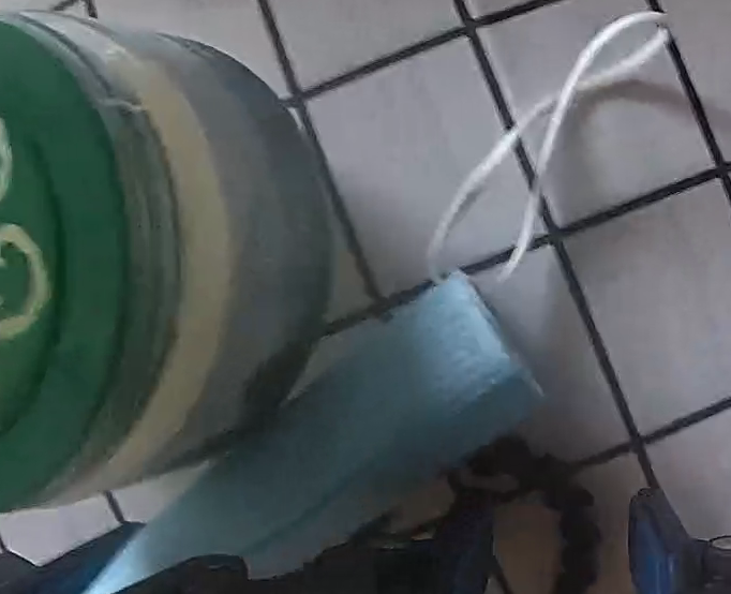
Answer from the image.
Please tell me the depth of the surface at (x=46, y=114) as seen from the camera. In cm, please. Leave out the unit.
9.8
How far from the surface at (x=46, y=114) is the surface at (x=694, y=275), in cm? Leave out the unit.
13.5
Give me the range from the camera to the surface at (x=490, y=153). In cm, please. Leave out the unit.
17.4
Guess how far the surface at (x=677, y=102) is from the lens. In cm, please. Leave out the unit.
16.7
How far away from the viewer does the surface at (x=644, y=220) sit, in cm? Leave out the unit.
17.0
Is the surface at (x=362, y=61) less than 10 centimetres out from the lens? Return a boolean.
false
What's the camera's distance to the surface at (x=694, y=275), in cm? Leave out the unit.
16.9
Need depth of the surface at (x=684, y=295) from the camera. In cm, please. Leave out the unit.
16.9
